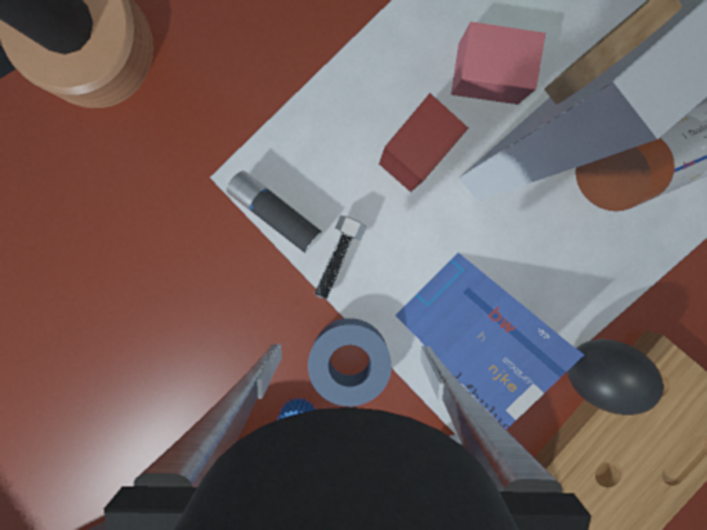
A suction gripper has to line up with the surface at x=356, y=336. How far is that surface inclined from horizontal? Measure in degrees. 0
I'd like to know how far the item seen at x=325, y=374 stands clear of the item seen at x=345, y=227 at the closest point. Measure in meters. 0.020
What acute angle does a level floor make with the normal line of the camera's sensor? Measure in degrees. 86
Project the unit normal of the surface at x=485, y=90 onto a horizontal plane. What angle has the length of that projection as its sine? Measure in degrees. 90
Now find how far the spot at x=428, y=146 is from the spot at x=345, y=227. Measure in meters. 0.074
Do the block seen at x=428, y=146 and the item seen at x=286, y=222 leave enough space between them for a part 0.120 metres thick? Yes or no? No
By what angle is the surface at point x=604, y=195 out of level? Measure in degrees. 90
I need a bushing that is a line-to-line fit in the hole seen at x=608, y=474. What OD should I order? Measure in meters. 0.022
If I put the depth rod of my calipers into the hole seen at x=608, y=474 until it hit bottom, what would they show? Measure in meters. 0.011
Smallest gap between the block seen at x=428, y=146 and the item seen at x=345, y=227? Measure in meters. 0.042
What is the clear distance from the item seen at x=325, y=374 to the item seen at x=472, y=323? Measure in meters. 0.018
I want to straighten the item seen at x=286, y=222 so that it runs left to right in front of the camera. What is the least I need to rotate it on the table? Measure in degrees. 38
